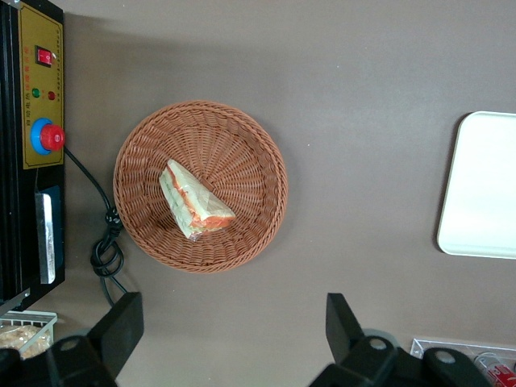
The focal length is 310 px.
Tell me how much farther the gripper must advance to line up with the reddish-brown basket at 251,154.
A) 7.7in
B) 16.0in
B)
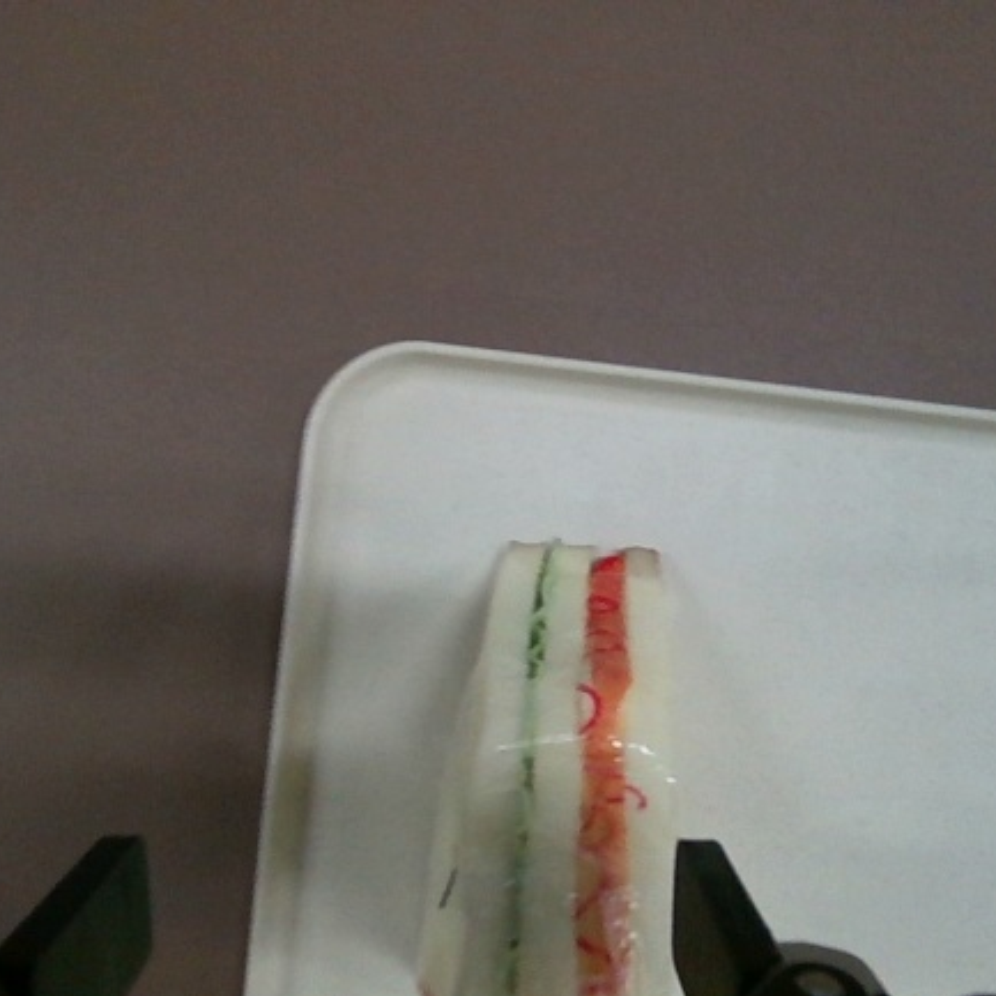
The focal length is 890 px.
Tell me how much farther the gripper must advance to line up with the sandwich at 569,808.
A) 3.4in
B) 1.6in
B)
